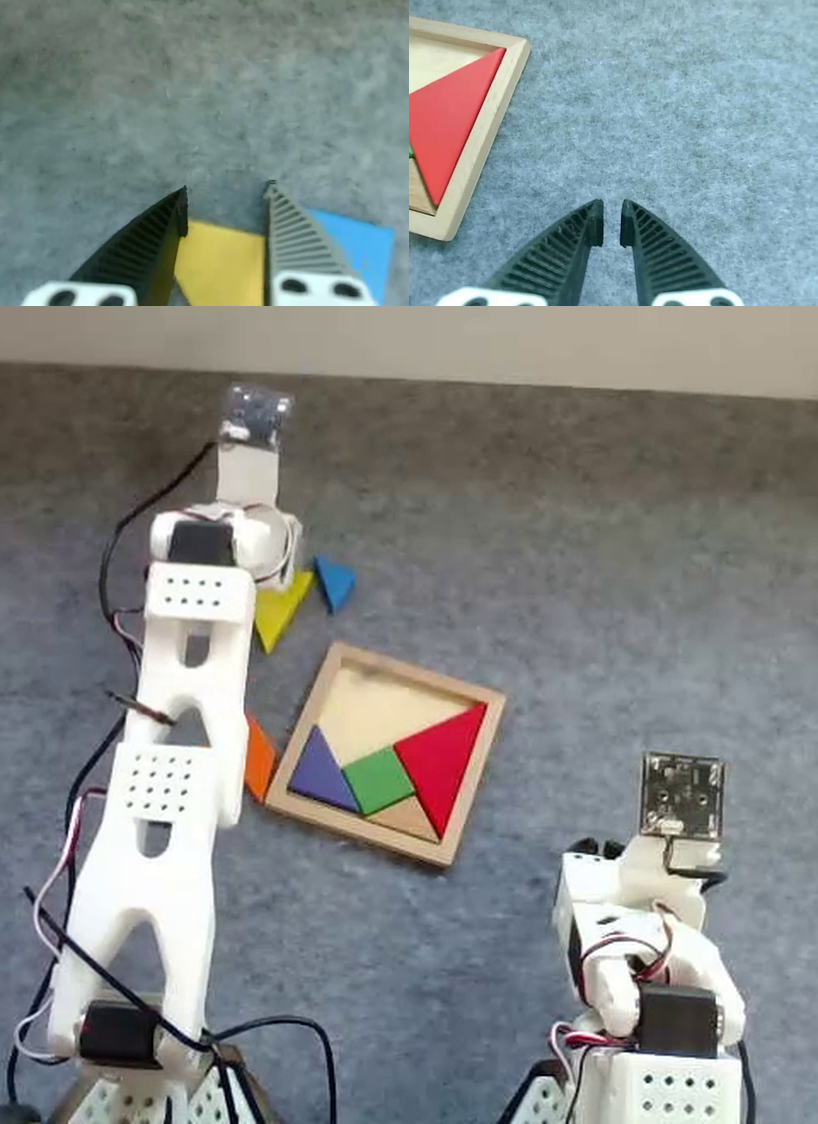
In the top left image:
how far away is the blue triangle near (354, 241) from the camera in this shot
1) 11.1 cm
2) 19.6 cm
1)
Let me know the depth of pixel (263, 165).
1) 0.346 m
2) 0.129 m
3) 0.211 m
2)
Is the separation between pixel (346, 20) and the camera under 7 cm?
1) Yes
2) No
2)
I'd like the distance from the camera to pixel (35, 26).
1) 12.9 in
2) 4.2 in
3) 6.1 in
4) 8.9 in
3)
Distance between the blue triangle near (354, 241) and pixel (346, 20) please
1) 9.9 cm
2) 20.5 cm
1)
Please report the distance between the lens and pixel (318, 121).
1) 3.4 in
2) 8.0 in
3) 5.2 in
3)
